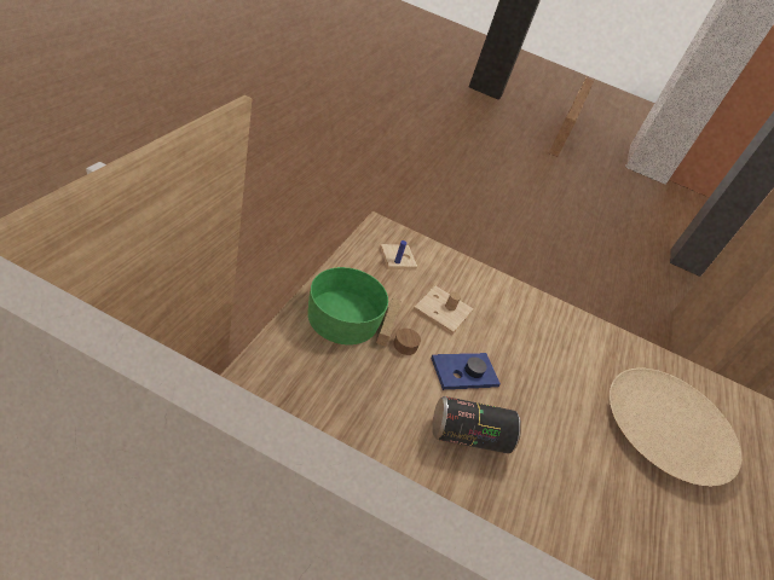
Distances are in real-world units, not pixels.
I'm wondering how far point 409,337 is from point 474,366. 122 mm
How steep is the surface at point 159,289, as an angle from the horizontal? 90°
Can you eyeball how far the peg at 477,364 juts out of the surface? 15 mm
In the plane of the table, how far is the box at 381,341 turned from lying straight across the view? 76°
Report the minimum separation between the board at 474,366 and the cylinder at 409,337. 27 mm
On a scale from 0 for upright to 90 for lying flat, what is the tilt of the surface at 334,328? 4°
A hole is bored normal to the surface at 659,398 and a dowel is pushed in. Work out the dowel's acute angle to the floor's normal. 1°
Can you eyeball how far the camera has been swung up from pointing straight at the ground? 49°
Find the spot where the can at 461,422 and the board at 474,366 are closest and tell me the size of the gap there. 52 mm
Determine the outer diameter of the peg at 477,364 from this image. 35 mm
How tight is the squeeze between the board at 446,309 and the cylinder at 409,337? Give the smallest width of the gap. 65 mm
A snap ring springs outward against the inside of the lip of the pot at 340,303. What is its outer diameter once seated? 132 mm
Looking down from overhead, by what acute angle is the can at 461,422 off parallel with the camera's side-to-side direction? 3°
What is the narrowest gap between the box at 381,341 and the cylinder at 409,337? 10 mm
